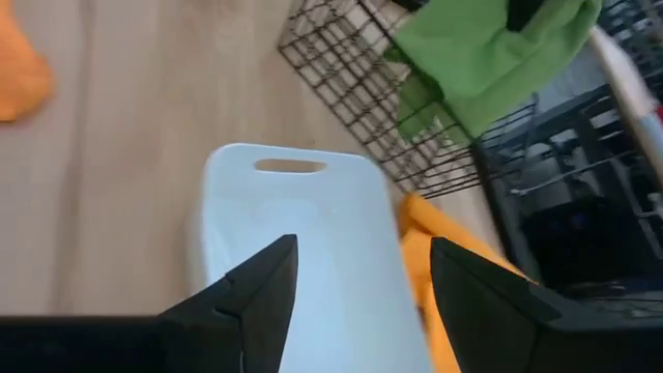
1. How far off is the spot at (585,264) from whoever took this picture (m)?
2.070
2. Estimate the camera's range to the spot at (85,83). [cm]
23.9
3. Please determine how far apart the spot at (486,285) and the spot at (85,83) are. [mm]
287
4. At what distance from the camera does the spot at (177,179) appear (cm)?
25.3
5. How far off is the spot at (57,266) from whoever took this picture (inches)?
7.7
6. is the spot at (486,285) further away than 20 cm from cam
No
